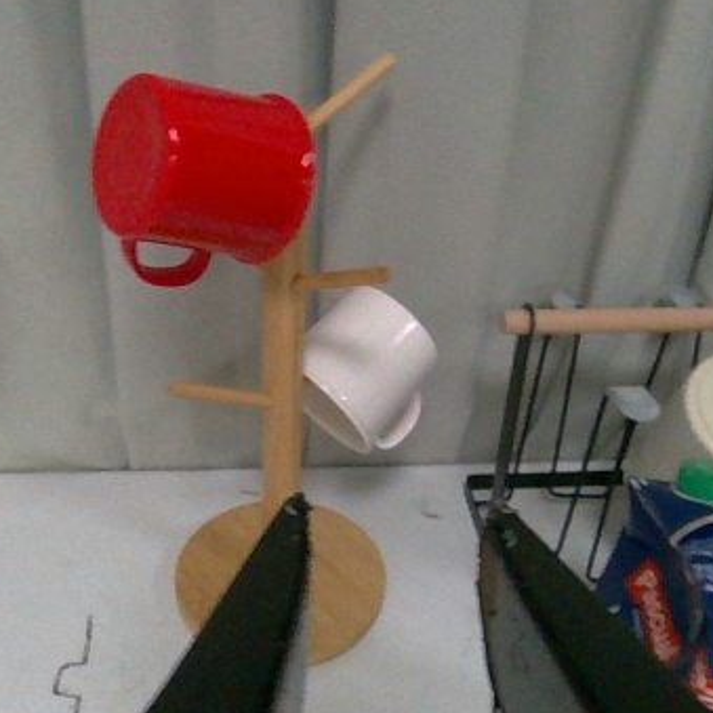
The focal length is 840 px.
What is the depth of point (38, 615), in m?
0.481
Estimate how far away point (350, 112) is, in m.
0.426
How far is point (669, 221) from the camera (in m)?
0.497
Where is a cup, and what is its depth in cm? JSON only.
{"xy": [371, 356], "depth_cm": 44.0}
